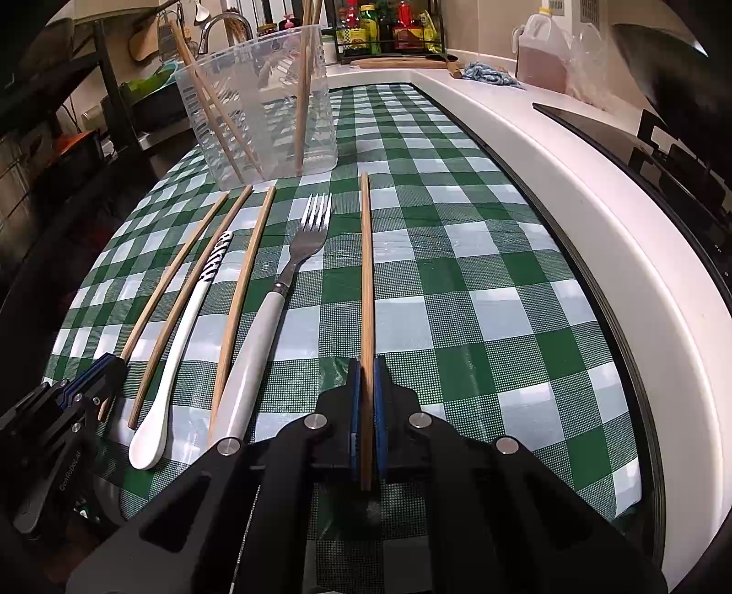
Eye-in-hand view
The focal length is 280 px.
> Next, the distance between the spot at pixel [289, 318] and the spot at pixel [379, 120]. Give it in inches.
13.9 in.
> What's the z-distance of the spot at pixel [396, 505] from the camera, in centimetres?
9.0 cm.
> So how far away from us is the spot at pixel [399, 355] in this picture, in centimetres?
13.3 cm.
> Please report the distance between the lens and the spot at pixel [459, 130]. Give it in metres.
0.317 m.
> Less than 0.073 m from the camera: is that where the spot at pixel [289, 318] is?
Nope.
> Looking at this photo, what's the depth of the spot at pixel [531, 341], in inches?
5.1 in.
